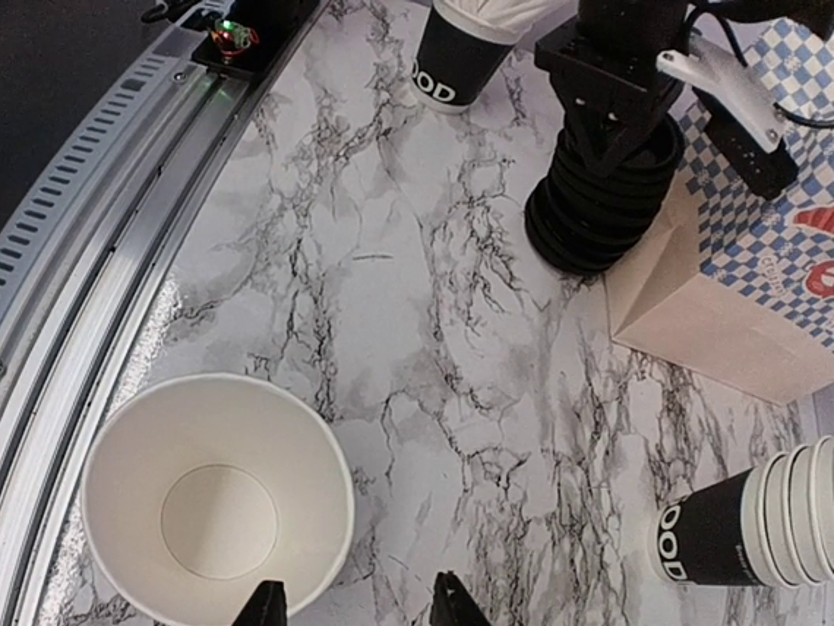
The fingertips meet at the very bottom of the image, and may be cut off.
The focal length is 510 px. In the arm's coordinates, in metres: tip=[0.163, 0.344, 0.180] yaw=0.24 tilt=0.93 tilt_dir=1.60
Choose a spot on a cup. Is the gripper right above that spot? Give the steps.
Cup: pixel (217, 483)
Going straight down, the gripper lands at: (305, 592)
Error right in the picture ≈ -0.029 m
Error up in the picture ≈ 0.052 m
Picture right, in the arm's axes = (cos(yaw), sin(yaw)) = (cos(0.24), sin(0.24)) = (0.971, 0.238)
Picture up, in the arm's axes = (-sin(yaw), cos(yaw)) = (-0.238, 0.971)
Move = error right * picture right + error up * picture up = -0.029 * (0.971, 0.238) + 0.052 * (-0.238, 0.971) = (-0.041, 0.044) m
Target = tip + move = (0.163, 0.344) + (-0.041, 0.044) = (0.122, 0.388) m
Distance to move = sqrt((-0.041)^2 + 0.044^2) = 0.060 m
Lined up (within 0.02 m)? 0.060 >= 0.02, so no
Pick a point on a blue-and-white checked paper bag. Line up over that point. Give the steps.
Blue-and-white checked paper bag: pixel (761, 337)
Going straight down, the gripper lands at: (305, 592)
Error right in the picture ≈ 0.374 m
Error up in the picture ≈ 0.150 m
Picture right, in the arm's axes = (cos(yaw), sin(yaw)) = (cos(0.24), sin(0.24)) = (0.971, 0.238)
Picture up, in the arm's axes = (-sin(yaw), cos(yaw)) = (-0.238, 0.971)
Move = error right * picture right + error up * picture up = 0.374 * (0.971, 0.238) + 0.150 * (-0.238, 0.971) = (0.327, 0.235) m
Target = tip + move = (0.163, 0.344) + (0.327, 0.235) = (0.490, 0.579) m
Distance to move = sqrt(0.327^2 + 0.235^2) = 0.403 m
Already lined up (within 0.02 m)? 0.403 >= 0.02, so no
